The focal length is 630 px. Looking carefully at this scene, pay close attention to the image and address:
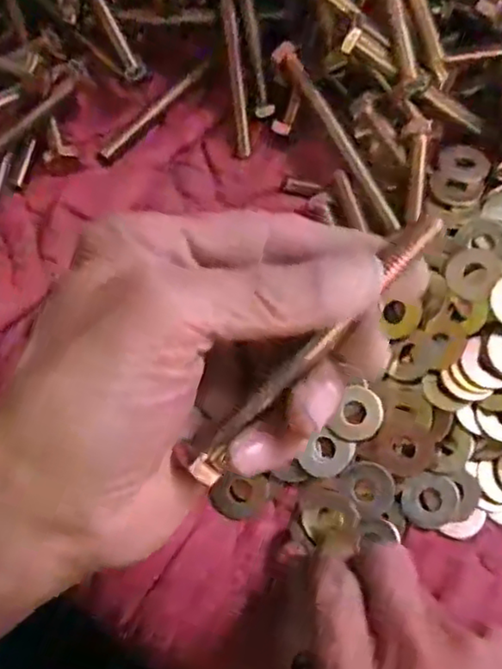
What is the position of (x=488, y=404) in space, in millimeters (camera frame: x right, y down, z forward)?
(105, 31, 277)

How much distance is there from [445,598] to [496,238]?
16.2 cm

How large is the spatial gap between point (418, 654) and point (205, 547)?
0.359 feet

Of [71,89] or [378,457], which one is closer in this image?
[378,457]

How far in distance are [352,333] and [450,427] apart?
110mm

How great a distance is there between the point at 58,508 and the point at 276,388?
7.2 centimetres

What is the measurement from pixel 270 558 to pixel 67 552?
0.402 ft

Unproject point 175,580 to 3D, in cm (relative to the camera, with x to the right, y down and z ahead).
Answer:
(-3.4, 10.9, 26.9)

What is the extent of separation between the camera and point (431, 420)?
277 millimetres

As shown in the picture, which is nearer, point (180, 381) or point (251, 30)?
point (180, 381)

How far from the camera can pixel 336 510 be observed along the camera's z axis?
0.272 metres

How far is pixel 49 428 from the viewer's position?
0.523 ft

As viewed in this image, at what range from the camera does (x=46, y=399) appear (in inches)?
6.24

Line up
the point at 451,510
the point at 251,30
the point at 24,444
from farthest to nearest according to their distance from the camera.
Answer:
1. the point at 251,30
2. the point at 451,510
3. the point at 24,444

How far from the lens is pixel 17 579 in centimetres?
17.2

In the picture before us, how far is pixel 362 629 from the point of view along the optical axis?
0.210m

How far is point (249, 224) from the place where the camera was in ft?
0.648

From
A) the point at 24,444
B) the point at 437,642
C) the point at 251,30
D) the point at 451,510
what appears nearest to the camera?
the point at 24,444

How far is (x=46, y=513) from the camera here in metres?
0.165

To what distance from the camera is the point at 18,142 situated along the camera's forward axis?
0.334 meters

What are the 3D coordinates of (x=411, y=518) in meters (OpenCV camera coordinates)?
(0.071, 0.082, 0.272)

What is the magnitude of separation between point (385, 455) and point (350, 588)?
0.070 m

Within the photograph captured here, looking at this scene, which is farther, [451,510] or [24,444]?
[451,510]
